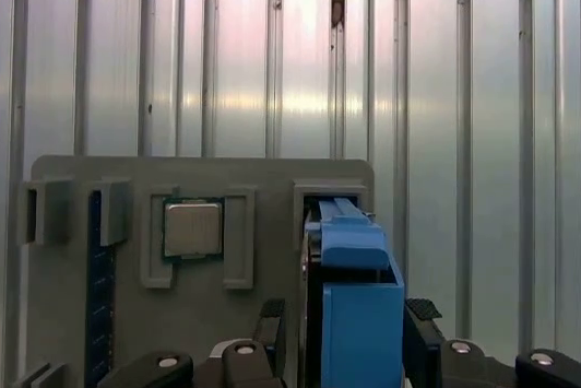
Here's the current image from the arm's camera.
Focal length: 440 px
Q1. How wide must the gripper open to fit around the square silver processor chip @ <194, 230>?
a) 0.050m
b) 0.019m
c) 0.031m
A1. c)

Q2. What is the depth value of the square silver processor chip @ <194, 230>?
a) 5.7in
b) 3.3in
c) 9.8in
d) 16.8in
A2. c)

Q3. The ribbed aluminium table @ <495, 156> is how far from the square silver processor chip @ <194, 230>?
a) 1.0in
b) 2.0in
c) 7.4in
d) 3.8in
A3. c)

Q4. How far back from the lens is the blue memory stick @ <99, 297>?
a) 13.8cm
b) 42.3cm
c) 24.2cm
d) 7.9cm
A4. c)

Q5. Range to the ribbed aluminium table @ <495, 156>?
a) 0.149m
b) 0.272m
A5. b)

